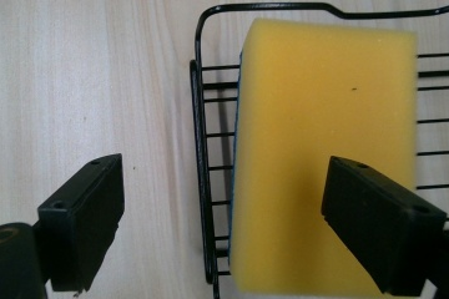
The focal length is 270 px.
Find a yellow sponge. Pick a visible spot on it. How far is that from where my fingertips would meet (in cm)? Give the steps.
Where the fingertips would meet: at (218, 165), depth: about 11.2 cm
Yellow sponge: at (328, 84), depth: about 10.9 cm
Forward = object depth - fingertip depth = 10.9 - 11.2 = -0.3 cm
Right of the fingertips: about 4.5 cm
Down from the fingertips: about -3.3 cm
Total distance = sqrt(forward^2 + right^2 + down^2) = sqrt((-0.3)^2 + 4.5^2 + (-3.3)^2) = 5.6 cm
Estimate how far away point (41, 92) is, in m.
0.173
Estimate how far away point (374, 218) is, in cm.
6.7
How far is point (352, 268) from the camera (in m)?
0.098
